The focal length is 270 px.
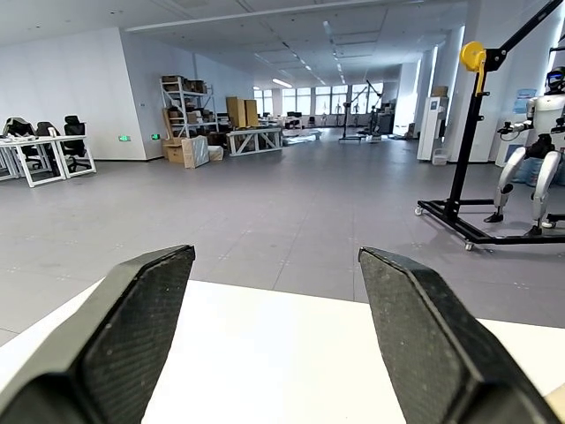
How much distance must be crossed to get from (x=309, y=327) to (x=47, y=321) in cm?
37.7

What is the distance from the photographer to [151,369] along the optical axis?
0.073 metres

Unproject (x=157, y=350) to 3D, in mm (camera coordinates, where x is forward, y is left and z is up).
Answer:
(75, 35, -33)

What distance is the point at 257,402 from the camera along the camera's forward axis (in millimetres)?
271

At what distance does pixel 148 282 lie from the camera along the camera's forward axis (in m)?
0.071

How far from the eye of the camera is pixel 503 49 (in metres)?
1.821

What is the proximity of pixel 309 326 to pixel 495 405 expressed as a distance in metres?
0.323

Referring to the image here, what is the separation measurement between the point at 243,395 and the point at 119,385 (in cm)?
25.3

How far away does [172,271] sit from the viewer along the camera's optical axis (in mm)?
84

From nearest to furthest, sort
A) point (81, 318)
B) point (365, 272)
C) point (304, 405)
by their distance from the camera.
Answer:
point (81, 318)
point (365, 272)
point (304, 405)

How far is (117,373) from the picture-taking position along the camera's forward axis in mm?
63

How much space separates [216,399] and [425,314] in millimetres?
281

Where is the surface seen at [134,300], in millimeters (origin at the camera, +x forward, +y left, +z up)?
(65, 36, -17)

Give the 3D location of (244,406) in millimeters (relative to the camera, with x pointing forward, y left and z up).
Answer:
(268, 37, -174)

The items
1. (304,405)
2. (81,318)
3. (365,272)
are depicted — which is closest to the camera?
(81,318)

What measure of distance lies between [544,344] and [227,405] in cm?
38.0

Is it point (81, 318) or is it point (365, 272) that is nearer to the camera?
point (81, 318)

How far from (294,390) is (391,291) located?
25.4cm

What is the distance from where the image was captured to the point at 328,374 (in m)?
0.298

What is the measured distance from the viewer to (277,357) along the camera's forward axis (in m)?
0.320

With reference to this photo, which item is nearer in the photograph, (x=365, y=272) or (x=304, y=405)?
(x=365, y=272)

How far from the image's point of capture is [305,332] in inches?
13.92
